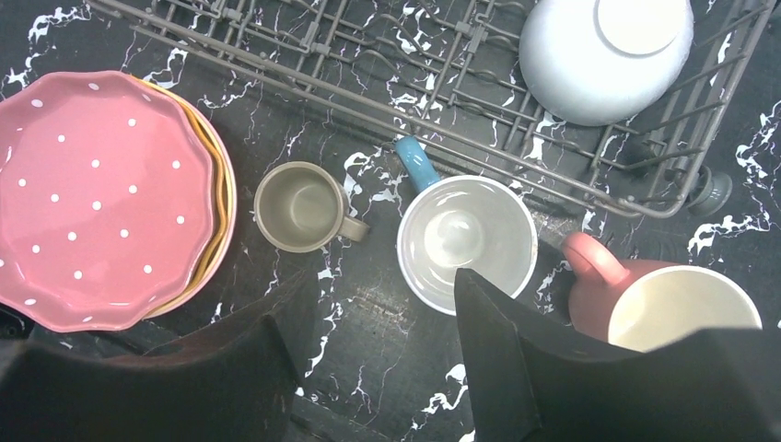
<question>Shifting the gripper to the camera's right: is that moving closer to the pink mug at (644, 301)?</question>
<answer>Yes.</answer>
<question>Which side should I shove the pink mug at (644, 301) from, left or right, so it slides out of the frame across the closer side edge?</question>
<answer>Left.</answer>
